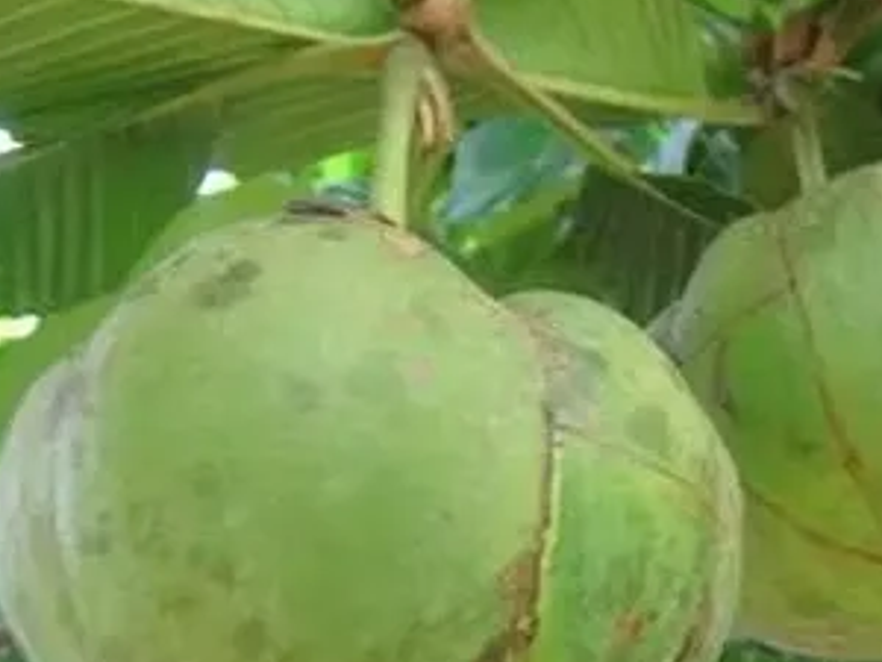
So how long's the fruit stem at column 404, row 122 (centimeters)? Reply in plain English.
Answer: Approximately 2.8 cm.
